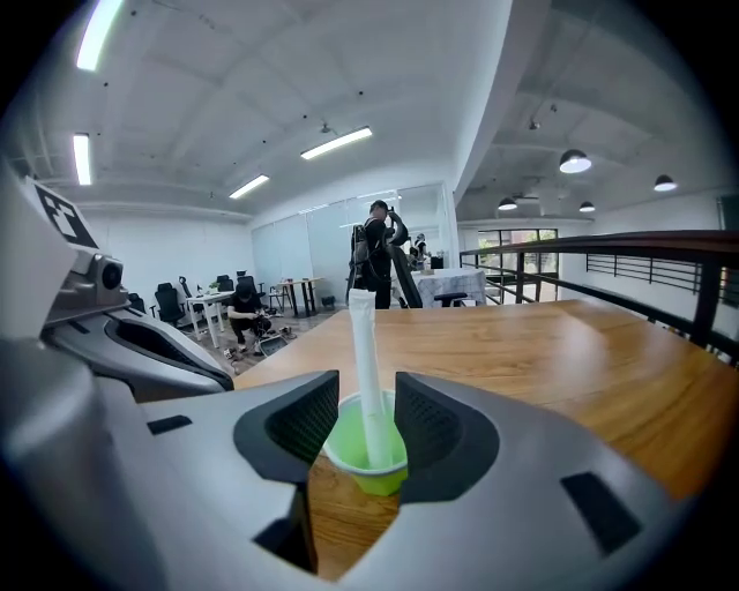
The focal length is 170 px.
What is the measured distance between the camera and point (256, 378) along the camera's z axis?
280mm

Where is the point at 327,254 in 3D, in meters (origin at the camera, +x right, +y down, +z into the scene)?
(-0.967, -0.871, 3.952)

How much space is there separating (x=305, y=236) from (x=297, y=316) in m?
1.977

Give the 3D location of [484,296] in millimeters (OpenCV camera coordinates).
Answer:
(1089, 40, 1468)

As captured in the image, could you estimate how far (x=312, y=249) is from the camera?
405.8 cm

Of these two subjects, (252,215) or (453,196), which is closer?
(453,196)

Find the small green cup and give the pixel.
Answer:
(361, 459)

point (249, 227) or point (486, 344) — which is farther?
point (249, 227)

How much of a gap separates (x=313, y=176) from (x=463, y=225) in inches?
193.15

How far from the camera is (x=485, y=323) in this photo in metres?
0.397

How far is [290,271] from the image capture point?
4386 mm

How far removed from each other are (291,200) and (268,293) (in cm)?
275.0

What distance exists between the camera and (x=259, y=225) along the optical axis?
4.507 meters

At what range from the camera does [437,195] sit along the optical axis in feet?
10.657

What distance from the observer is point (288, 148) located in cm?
285.4

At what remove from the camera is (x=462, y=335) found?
0.358 metres

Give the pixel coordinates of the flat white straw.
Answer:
[366,358]

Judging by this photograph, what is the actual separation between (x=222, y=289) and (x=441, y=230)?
5.708 meters
